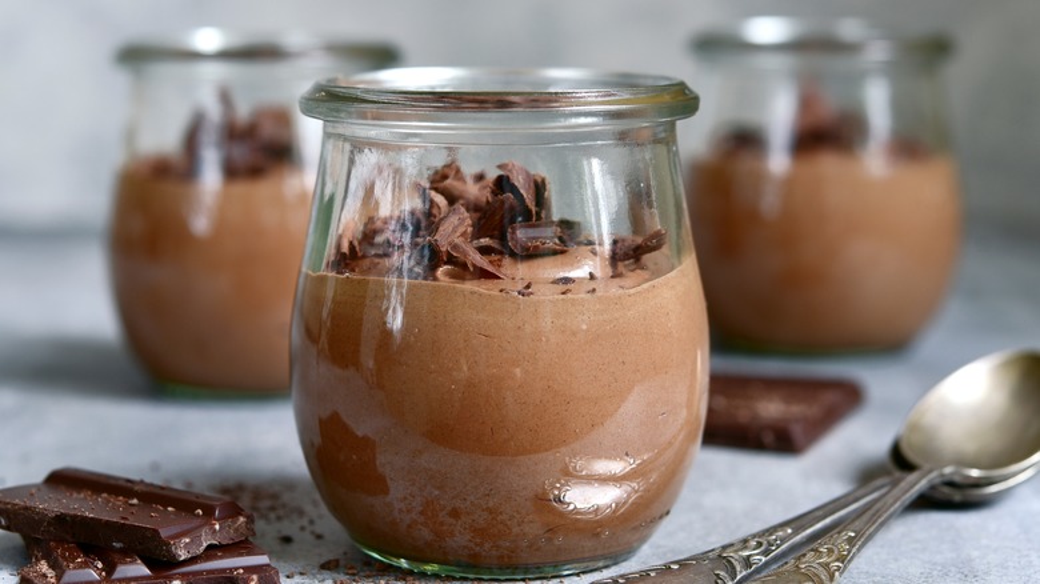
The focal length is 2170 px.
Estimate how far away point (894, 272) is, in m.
0.530
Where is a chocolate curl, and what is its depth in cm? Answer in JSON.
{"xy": [459, 240], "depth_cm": 34.7}
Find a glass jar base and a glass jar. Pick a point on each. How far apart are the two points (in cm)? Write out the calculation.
Glass jar base: pixel (496, 570), depth ≈ 36.0 cm
Glass jar: pixel (500, 316), depth ≈ 34.6 cm
Difference in the image plane ≈ 4.2 cm
Depth difference = 36.0 - 34.6 = 1.4 cm
Distance = √(difference in the image plane² + depth difference²) = √(4.2² + 1.4²) = 4.4 cm
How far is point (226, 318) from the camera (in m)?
0.481
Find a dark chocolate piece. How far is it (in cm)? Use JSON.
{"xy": [775, 410], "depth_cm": 47.2}
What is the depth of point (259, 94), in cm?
48.7
